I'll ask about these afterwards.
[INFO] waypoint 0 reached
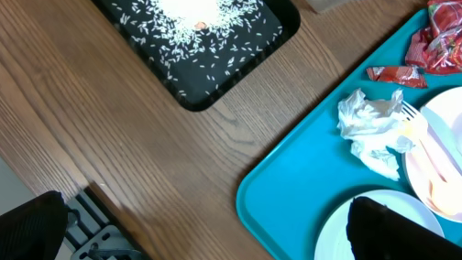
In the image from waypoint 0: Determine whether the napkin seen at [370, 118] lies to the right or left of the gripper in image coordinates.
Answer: right
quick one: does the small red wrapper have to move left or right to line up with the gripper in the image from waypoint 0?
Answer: left
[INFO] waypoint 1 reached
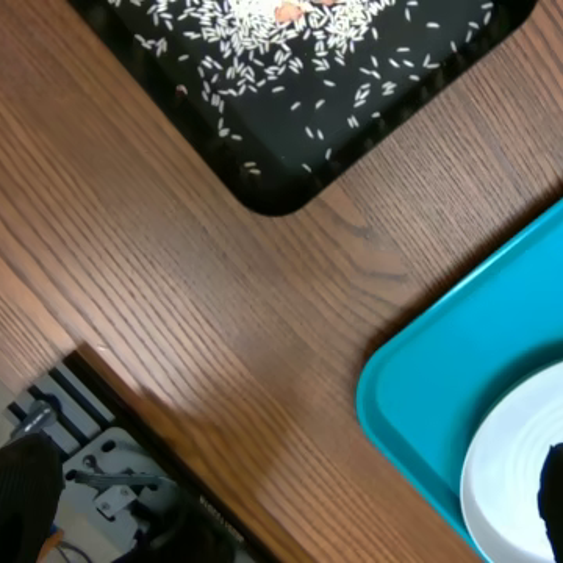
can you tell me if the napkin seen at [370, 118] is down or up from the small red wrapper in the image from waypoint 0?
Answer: down
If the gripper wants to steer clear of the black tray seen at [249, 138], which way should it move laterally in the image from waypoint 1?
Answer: right
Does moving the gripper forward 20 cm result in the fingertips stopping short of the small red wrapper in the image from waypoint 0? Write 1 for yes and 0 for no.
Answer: 1
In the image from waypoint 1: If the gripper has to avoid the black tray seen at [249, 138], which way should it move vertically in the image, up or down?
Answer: down
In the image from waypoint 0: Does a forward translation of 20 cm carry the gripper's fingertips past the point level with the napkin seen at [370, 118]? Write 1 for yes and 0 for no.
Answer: 0
